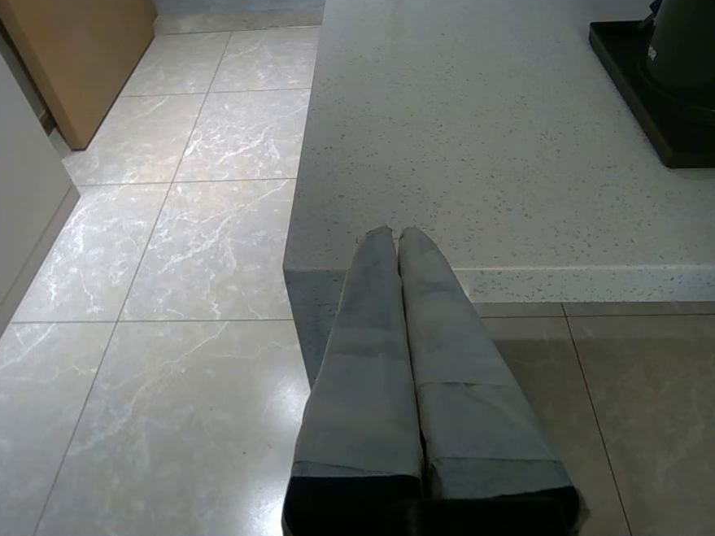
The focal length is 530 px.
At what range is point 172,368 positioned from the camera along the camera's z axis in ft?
4.26

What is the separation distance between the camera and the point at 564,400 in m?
1.22

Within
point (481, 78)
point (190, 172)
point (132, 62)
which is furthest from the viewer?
point (132, 62)

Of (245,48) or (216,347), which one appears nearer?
(216,347)

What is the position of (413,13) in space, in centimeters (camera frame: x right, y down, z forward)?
(7.1, -32.5, 67.3)

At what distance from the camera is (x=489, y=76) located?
1.838 feet

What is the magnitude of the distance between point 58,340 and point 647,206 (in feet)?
4.63

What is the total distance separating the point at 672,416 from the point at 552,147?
0.99 meters

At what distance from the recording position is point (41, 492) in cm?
109.5

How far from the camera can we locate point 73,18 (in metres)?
1.94

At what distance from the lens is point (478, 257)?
0.39 meters

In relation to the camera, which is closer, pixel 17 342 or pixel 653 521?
pixel 653 521

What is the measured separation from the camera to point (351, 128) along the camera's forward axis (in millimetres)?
511

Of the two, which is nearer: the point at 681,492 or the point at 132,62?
the point at 681,492

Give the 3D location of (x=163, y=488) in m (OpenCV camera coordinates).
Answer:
(-0.410, 0.467, 1.096)

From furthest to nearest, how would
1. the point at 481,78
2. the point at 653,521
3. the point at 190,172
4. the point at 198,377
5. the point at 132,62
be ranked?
the point at 132,62 > the point at 190,172 > the point at 198,377 > the point at 653,521 > the point at 481,78

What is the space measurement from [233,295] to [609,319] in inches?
39.39

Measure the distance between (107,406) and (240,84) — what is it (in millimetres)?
1560

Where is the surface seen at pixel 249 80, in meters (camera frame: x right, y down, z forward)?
(-0.481, -0.836, 2.333)

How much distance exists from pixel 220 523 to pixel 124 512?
0.678 feet

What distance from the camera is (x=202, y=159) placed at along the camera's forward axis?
75.77 inches

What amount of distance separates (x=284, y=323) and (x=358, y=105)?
0.92 m

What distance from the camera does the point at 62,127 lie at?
1.92m
